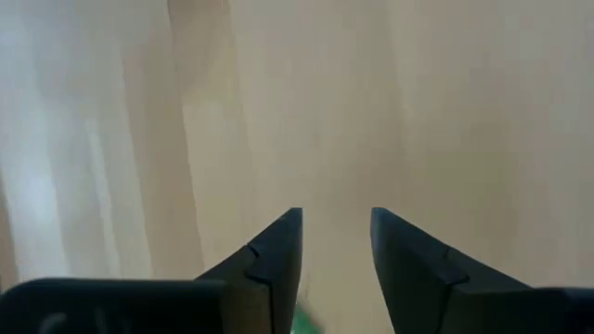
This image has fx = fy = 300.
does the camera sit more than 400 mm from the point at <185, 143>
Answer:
no
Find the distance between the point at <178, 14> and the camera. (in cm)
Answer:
20.6
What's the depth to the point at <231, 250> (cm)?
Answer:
20.6
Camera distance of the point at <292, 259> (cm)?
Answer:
8.3
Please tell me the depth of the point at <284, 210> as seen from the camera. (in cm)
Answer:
19.2
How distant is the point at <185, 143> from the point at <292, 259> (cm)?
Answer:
15.7
